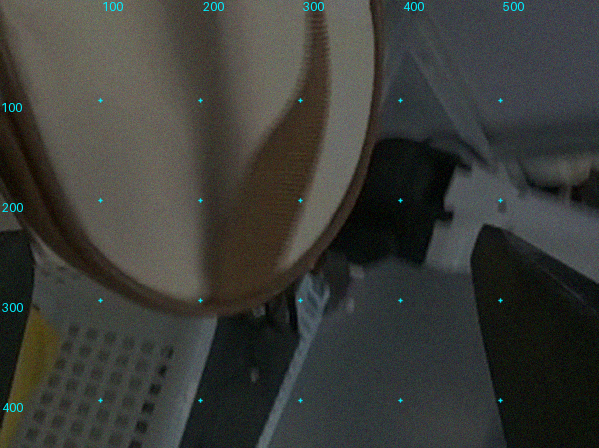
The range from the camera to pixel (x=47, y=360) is 464 mm.
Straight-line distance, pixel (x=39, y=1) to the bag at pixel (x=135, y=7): 29 mm.
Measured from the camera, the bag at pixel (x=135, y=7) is 177 mm away.
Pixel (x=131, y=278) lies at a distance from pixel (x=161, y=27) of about 60 mm.
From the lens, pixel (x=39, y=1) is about 152 mm away.
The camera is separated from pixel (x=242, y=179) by 212 mm.
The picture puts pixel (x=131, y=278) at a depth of 182 mm.
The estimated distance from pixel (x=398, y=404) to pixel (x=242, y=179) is 620 mm.
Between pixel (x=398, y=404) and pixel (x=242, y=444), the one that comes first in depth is pixel (x=242, y=444).
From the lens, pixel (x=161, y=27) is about 185 mm away.
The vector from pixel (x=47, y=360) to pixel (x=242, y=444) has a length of 202 mm.
